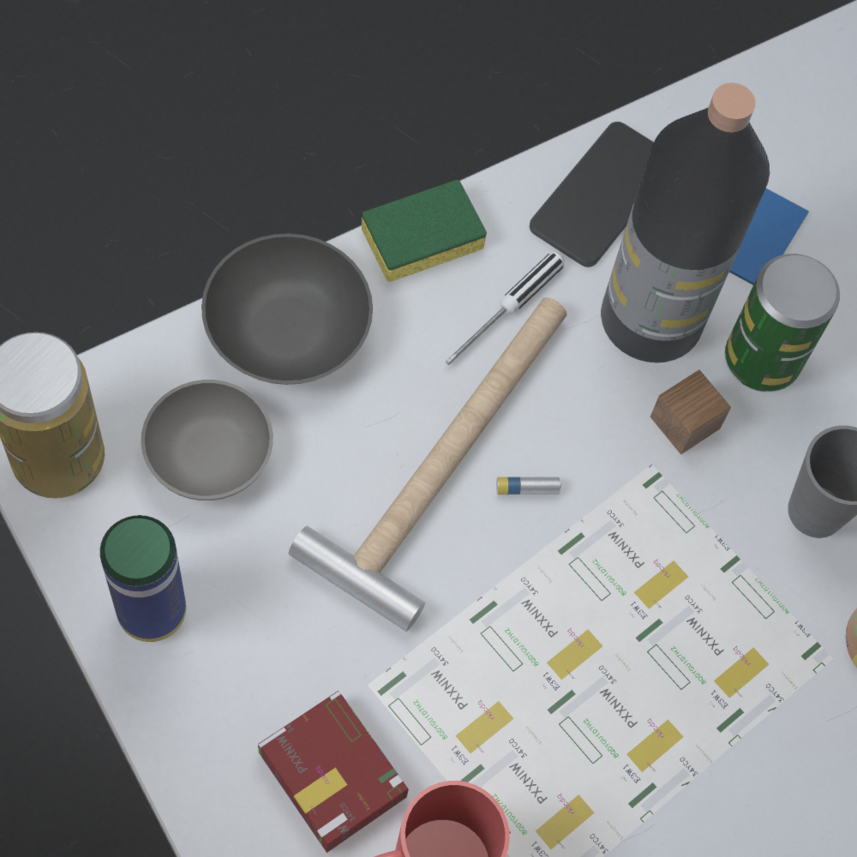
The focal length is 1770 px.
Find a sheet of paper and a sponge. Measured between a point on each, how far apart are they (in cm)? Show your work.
Sheet of paper: at (602, 673), depth ≈ 136.4 cm
Sponge: at (423, 230), depth ≈ 148.9 cm
Offset in the image plane ≈ 38.0 cm
Depth offset = 148.9 − 136.4 = 12.5 cm
Distance = √(offset in the image plane² + depth offset²) = √(38.0² + 12.5²) = 40.0 cm
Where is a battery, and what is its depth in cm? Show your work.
Pixel: (528, 485)
Opposite edges: (496, 485), (560, 485)
Span in pixels = 560 − 496 = 64 px
Actual span ≈ 5.1 cm
Depth = focal length × actual span / span in pixels = 1770 × 5.1 / 64 = 141.0 cm
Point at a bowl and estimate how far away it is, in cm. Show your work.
Pixel: (206, 440)
Opposite edges: (141, 440), (272, 440)
Span in pixels = 272 − 141 = 131 px
Actual span ≈ 10.2 cm
Depth = focal length × actual span / span in pixels = 1770 × 10.2 / 131 = 137.8 cm
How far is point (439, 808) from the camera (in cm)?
126.9
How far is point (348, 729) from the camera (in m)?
1.305
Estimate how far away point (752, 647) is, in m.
1.381
